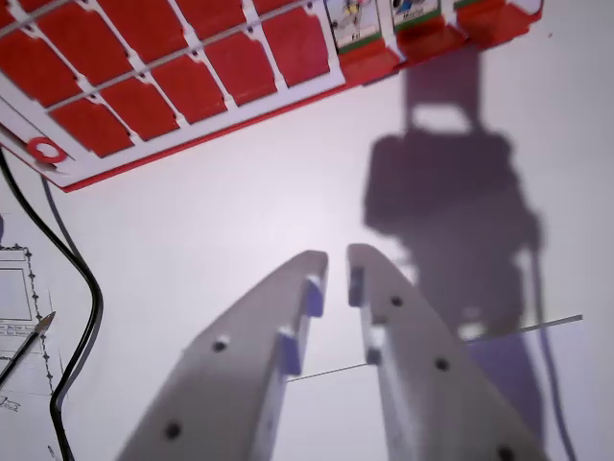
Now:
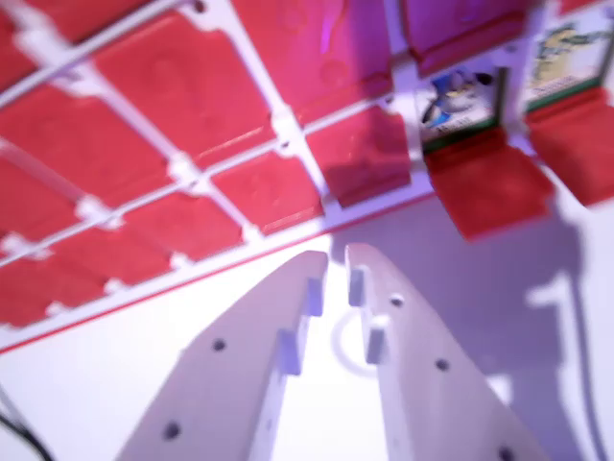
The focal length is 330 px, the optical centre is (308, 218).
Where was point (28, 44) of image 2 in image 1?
out of view
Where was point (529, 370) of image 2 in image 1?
[461, 209]
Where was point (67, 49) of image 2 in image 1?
out of view
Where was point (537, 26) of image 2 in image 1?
out of view
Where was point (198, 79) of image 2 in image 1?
out of view
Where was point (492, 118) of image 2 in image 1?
[437, 9]
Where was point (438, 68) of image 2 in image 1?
out of view
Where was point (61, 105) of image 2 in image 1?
out of view
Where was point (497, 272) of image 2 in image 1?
[441, 133]
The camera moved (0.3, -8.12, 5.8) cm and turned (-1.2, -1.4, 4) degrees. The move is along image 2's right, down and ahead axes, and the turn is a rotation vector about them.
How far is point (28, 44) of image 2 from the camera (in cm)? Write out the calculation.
Match in image 1: out of view, so can't triangulate
Depth by eye ≈ 6.1 cm
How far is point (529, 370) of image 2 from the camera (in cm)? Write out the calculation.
Match in image 1: (461, 209)
Lens distortion: small
Corrected for the turn = (461, 209) rotated by (1.2, 1.4, -4) degrees = (470, 191)
Shift in y = 191 - 370 = -179 px
Pixels from centre = 191 - 218 = -27 px
Depth = (focal length * move down - pixels from centre * move ahead) / shift = (330 * (-8.12) - (-27) * 5.8) / (-179) = (-2679.6 - (-156.6)) / (-179) = -2523 / (-179) = 14.1 cm
